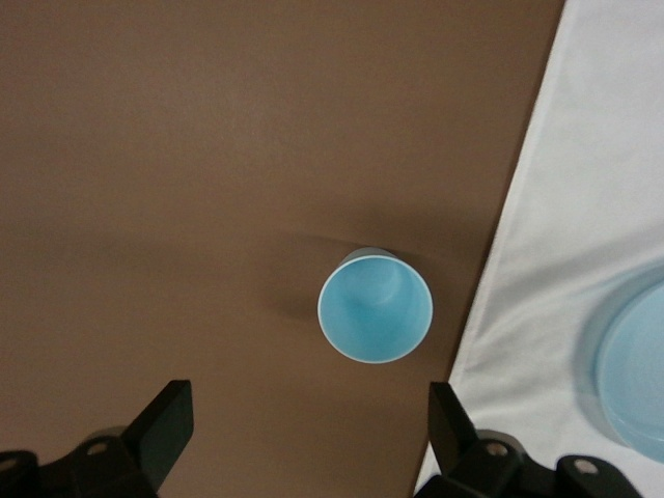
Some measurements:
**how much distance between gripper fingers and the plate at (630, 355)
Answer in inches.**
Distance is 13.2 inches.

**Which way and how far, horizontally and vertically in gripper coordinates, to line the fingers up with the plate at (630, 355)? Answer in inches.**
The gripper should go 10.8 inches to the right and 1.8 inches down.

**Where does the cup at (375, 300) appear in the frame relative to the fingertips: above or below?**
The cup at (375, 300) appears above the fingertips in the frame.

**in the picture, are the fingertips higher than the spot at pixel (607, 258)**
No.

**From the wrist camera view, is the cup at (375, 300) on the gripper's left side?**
no

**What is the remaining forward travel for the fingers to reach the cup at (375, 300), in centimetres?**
It's 19.3 centimetres.

